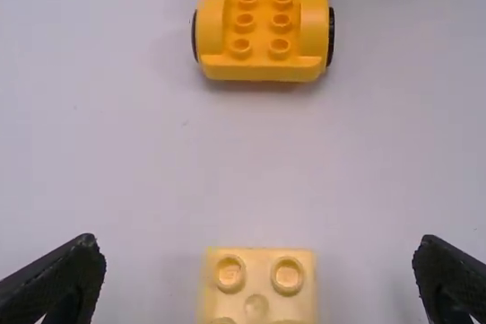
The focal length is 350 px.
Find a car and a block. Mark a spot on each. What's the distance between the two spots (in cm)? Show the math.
Car: at (264, 61), depth ≈ 14.5 cm
Block: at (261, 303), depth ≈ 9.6 cm
Gap across the image ≈ 7.6 cm
Depth gap = 14.5 - 9.6 = 4.9 cm
Distance = √(gap across the image² + depth gap²) = √(7.6² + 4.9²) = 9.0 cm
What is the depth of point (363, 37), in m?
0.179
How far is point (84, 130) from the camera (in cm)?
15.5
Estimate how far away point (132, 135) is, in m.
0.153
